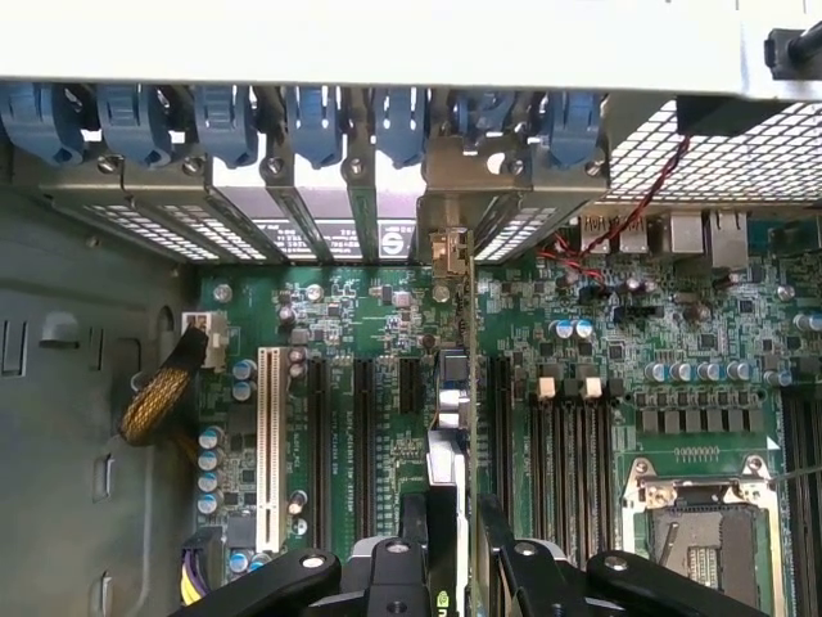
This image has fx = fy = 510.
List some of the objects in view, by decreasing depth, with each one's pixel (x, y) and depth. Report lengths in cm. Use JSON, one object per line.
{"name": "green motherboard", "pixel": [622, 415], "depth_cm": 23.5}
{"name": "black memory slot", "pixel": [498, 381], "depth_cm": 23.2}
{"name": "black memory slot", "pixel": [581, 451], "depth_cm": 23.2}
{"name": "black memory slot", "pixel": [538, 446], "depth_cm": 23.2}
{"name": "black memory slot", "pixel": [603, 481], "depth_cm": 23.1}
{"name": "black memory slot", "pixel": [411, 393], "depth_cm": 23.1}
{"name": "black memory slot", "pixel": [365, 405], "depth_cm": 23.0}
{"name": "black memory slot", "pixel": [561, 500], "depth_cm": 23.0}
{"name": "black memory slot", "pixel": [319, 409], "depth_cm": 22.8}
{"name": "beige expansion slot", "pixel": [272, 381], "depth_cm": 22.0}
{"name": "blue plastic clip", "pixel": [477, 115], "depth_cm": 11.9}
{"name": "blue plastic clip", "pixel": [570, 121], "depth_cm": 11.4}
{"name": "blue plastic clip", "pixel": [315, 129], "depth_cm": 11.2}
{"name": "blue plastic clip", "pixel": [400, 115], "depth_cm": 11.2}
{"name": "blue plastic clip", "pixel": [224, 115], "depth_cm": 11.0}
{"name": "blue plastic clip", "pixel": [132, 117], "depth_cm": 10.9}
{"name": "blue plastic clip", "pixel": [40, 120], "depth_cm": 10.8}

